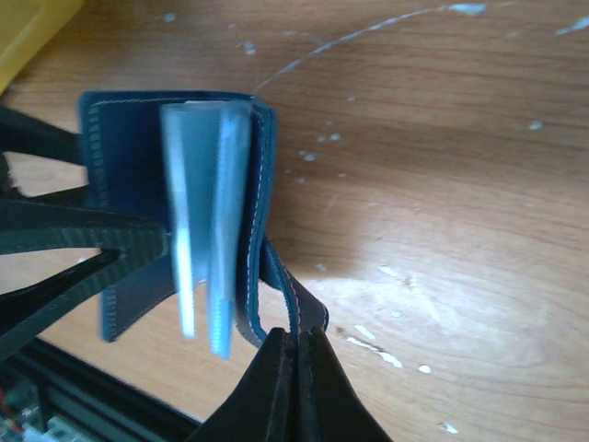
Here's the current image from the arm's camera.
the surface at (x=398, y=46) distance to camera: 0.14 metres
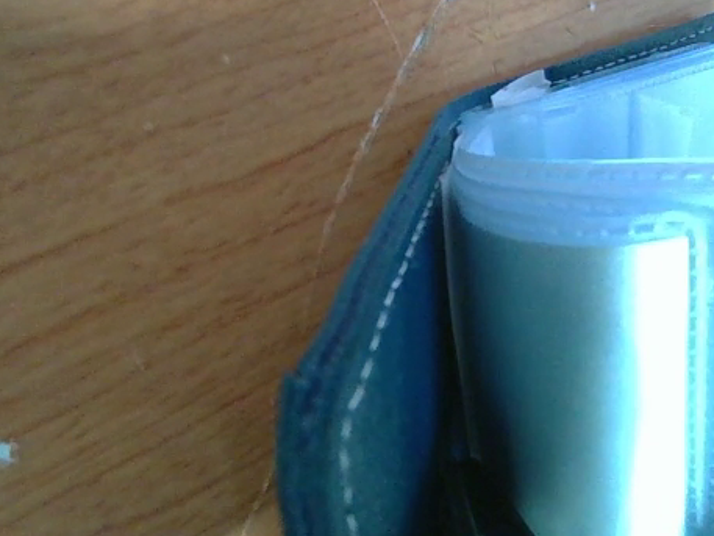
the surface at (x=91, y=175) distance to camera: 0.08 metres
